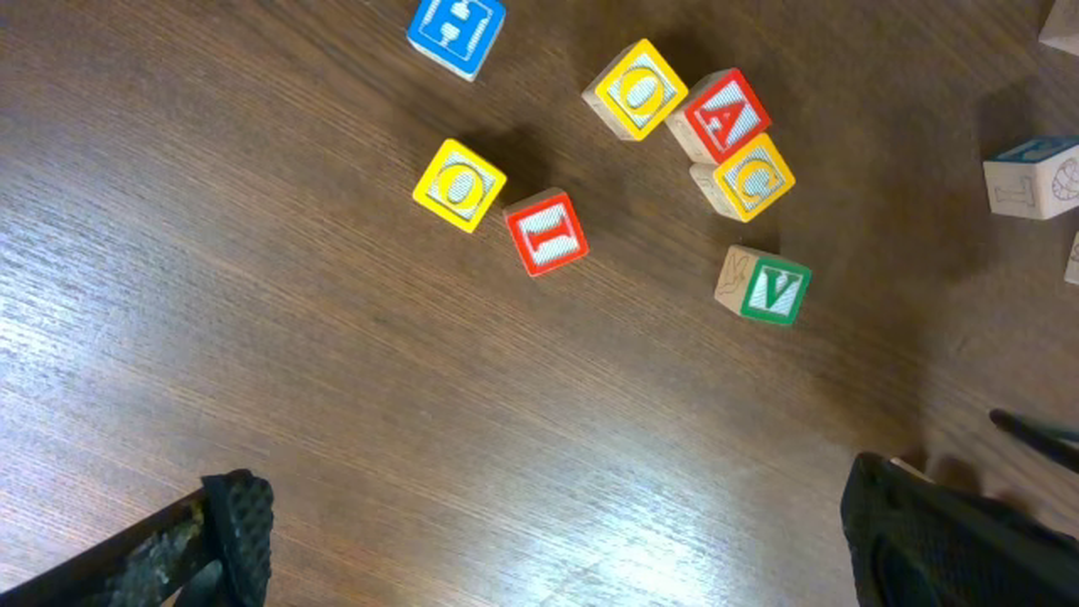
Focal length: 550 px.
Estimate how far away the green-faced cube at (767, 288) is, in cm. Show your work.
Real size ≈ 3.9 cm
Edges: (722, 272), (800, 301)
Apparent size = √((800 - 722)² + (301 - 272)²) = 83 px
Depth = focal length × real size / apparent size = 550 × 3.9 / 83 = 25.8 cm
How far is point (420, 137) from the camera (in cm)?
25.7
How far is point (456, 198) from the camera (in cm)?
23.7
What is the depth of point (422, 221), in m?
0.268
